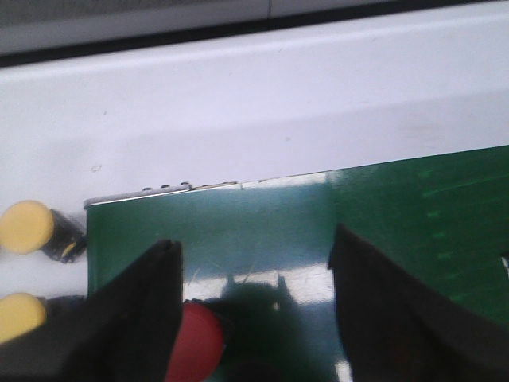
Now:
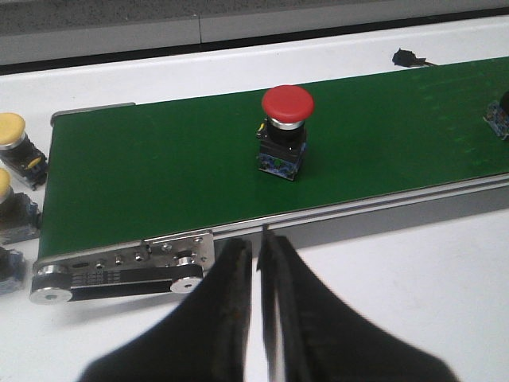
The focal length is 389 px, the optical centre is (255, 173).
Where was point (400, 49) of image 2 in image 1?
out of view
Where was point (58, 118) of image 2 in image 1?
[90, 208]
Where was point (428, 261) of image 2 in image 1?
out of view
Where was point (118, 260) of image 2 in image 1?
out of view
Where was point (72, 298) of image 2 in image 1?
out of view
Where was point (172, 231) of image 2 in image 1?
out of view
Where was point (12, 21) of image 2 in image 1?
[10, 14]
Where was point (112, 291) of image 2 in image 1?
out of view
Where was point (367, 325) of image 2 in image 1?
on the gripper
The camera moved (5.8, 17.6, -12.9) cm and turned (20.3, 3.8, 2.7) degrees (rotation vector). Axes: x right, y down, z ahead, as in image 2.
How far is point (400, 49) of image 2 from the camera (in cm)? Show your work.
In image 1: out of view, so can't triangulate
Estimated depth ≈ 54.7 cm
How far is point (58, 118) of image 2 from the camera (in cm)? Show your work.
In image 1: (90, 208)
Lens distortion: small
Corrected for the turn = (90, 208) rotated by (-20.3, -3.8, -2.7) degrees = (44, 372)
Disparity in y = 372 - 118 = 254 px
Pixels from centre = 372 - 173 = 199 px
Depth = (focal length × move down - pixels from centre × move ahead) / disparity = (389 × 17.6 - 199 × (-12.9)) / 254 = (6846.4 - (-2567.1)) / 254 = 9413.5 / 254 = 37.1 cm
